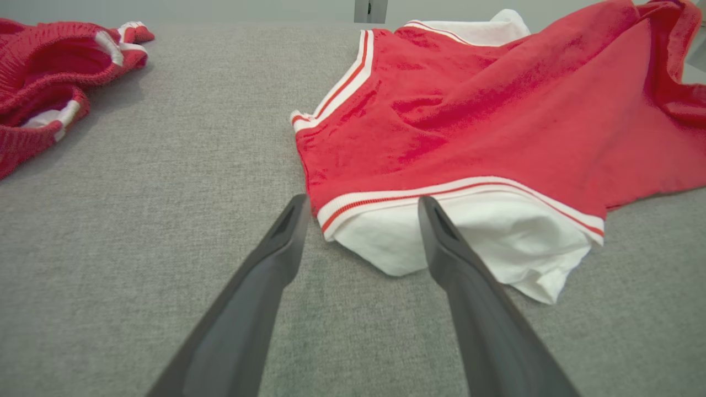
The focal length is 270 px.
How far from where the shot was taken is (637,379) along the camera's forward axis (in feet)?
0.369

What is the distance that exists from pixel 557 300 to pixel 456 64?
20.0 centimetres

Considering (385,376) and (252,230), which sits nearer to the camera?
(385,376)

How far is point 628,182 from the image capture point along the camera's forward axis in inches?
6.54

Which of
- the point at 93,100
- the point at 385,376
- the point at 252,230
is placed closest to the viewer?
the point at 385,376

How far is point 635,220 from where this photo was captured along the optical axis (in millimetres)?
158

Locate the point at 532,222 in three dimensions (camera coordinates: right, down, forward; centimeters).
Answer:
(8.1, 1.4, 11.8)

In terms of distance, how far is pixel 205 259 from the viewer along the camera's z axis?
0.407 feet

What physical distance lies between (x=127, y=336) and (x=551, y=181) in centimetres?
21.8

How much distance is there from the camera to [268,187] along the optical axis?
150 mm

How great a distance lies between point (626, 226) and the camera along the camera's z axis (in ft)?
0.509

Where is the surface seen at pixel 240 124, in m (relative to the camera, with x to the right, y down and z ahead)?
(-0.075, -0.044, 0.180)

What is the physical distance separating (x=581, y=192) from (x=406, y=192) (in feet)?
0.342

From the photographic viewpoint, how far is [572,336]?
12.0cm

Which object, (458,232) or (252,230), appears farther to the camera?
(252,230)

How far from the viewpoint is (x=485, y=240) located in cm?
12.2

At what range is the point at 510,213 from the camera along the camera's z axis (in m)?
0.116

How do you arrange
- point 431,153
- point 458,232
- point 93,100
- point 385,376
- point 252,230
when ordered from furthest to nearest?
point 93,100 > point 431,153 > point 252,230 > point 385,376 > point 458,232

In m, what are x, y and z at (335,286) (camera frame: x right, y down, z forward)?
(-0.007, 0.044, 0.122)

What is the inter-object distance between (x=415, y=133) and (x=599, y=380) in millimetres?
149

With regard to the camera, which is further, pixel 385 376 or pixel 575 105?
pixel 575 105

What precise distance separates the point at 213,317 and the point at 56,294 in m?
0.110

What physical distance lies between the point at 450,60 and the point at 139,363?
0.288 metres
